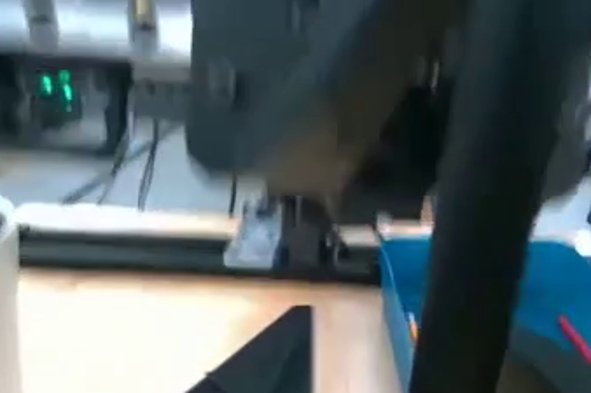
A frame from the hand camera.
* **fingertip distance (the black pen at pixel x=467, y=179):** 62 mm
